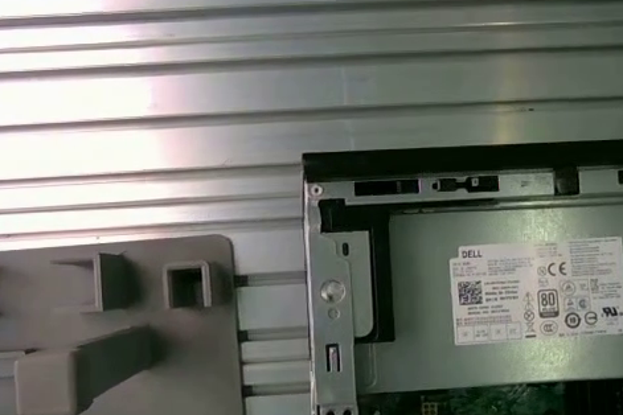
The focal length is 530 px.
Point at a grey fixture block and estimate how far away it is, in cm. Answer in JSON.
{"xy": [57, 381], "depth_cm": 23.3}
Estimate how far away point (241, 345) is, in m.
0.38
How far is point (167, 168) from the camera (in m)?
0.38
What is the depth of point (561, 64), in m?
0.39
